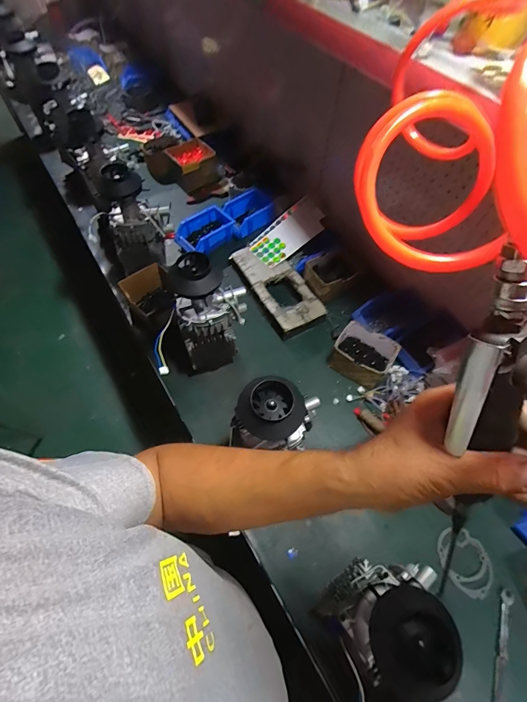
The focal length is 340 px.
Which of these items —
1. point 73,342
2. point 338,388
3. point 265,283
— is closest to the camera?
point 338,388

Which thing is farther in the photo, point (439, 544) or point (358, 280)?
point (358, 280)

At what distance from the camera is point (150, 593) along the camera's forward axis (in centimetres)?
22.6

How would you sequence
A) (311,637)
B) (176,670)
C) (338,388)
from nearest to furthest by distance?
1. (176,670)
2. (311,637)
3. (338,388)

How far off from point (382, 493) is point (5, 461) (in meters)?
0.264

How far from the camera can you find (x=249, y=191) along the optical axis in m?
1.196

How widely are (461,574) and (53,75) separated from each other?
1.735m

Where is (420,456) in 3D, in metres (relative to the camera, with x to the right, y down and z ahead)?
(0.112, 0.076, 0.240)

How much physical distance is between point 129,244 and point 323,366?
25.28 inches

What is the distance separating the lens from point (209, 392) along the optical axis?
91.5 cm

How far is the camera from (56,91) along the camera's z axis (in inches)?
44.16

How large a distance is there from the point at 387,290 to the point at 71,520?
0.903 metres

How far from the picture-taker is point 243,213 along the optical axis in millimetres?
1227

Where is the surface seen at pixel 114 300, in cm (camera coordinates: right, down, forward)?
(-78.6, -26.7, 178.2)

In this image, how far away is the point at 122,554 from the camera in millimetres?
230

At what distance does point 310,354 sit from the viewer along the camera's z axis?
979 mm

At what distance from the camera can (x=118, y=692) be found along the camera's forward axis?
16.9 cm

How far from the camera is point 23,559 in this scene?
0.589 feet

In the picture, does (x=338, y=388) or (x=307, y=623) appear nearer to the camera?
(x=307, y=623)

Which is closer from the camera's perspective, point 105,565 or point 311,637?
point 105,565

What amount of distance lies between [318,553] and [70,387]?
1.466 metres

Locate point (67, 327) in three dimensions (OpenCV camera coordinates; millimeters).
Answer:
(-1055, -125, 1820)

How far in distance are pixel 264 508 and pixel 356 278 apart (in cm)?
80.1
